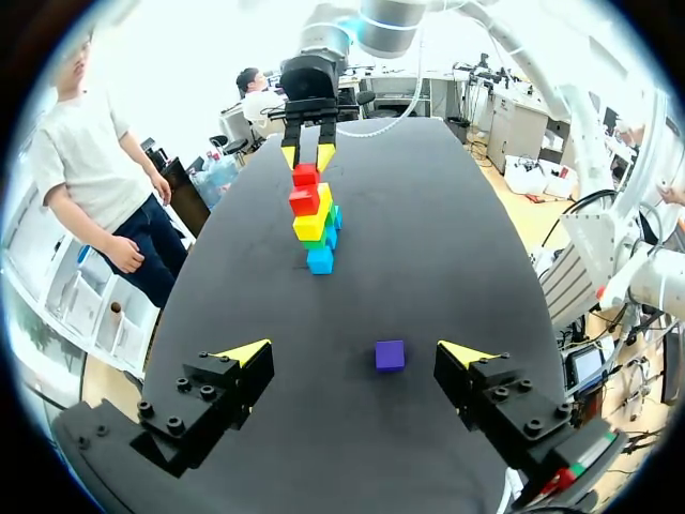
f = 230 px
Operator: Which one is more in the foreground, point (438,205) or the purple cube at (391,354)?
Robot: The purple cube at (391,354) is nearer.
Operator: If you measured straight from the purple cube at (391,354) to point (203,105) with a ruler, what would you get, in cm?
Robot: Straight line: 305.0 centimeters.
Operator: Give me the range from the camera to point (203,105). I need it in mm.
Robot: That's 1730 millimeters.
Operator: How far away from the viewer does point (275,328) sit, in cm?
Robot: It's 29.4 centimeters away.
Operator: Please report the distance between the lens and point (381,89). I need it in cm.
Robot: I'd estimate 218.9 centimeters.
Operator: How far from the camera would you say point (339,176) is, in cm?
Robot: Approximately 50.0 centimeters.
